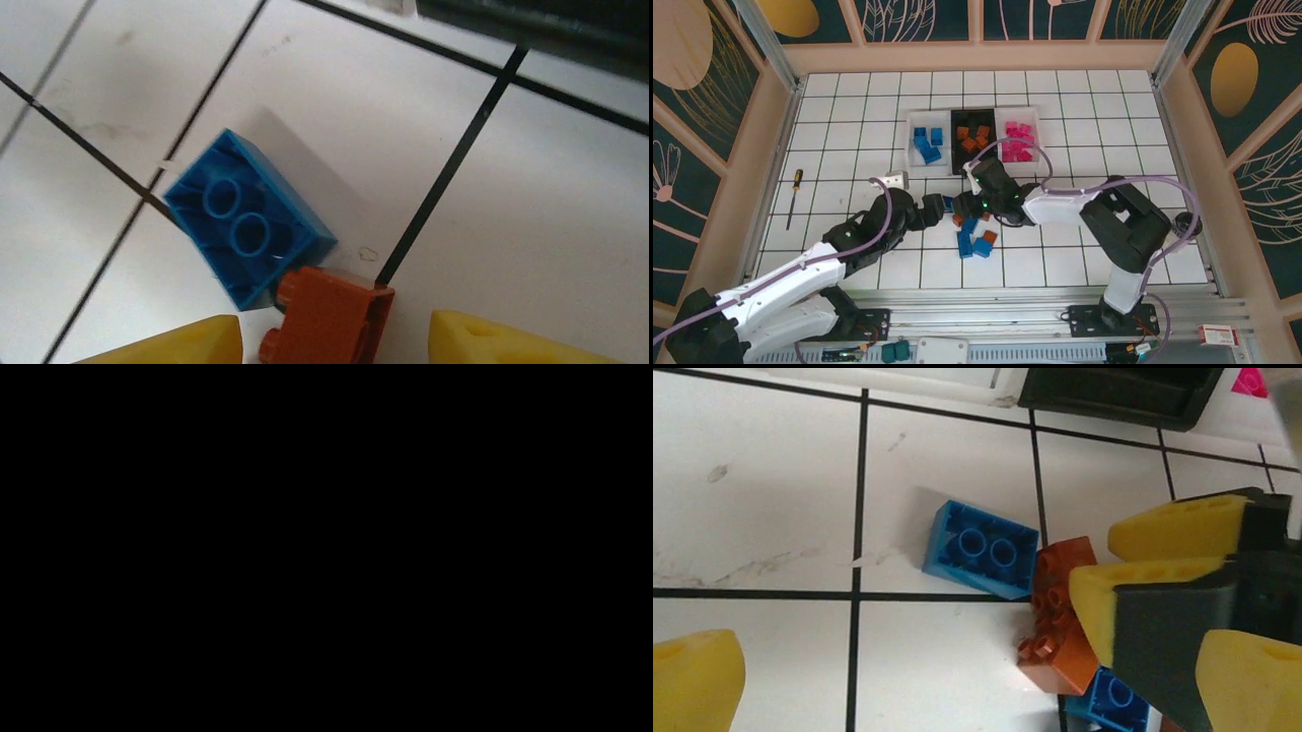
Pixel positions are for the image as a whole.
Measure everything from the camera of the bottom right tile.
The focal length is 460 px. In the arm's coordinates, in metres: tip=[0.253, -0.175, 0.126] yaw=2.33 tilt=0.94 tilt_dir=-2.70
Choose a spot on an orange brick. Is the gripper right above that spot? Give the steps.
Orange brick: pixel (1064, 617)
Spot straight below the gripper: (856, 669)
Gap right in the image ≈ 0.084 m
Gap up in the image ≈ 0.022 m
Image right, in the arm's axes = (cos(yaw), sin(yaw)) = (cos(2.33), sin(2.33)) = (-0.688, 0.725)
Image up, in the arm's axes = (-sin(yaw), cos(yaw)) = (-0.725, -0.688)
Move = gap right × image right + gap up × image up = 0.084 × (-0.688, 0.725) + 0.022 × (-0.725, -0.688) = (-0.074, 0.046) m
New position = tip + move = (0.253, -0.175) + (-0.074, 0.046) = (0.179, -0.129) m
Length of the move = √((-0.074)² + 0.046²) = 0.087 m
Lined up (within 0.02 m)? 0.087 ≥ 0.02, so no
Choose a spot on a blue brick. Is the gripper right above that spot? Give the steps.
Blue brick: pixel (980, 549)
Spot straight below the gripper: (856, 669)
Gap right in the image ≈ 0.047 m
Gap up in the image ≈ 0.051 m
Image right, in the arm's axes = (cos(yaw), sin(yaw)) = (cos(2.33), sin(2.33)) = (-0.688, 0.725)
Image up, in the arm's axes = (-sin(yaw), cos(yaw)) = (-0.725, -0.688)
Move = gap right × image right + gap up × image up = 0.047 × (-0.688, 0.725) + 0.051 × (-0.725, -0.688) = (-0.069, -0.001) m
New position = tip + move = (0.253, -0.175) + (-0.069, -0.001) = (0.184, -0.176) m
Length of the move = √((-0.069)² + (-0.001)²) = 0.069 m
Lined up (within 0.02 m)? 0.069 ≥ 0.02, so no
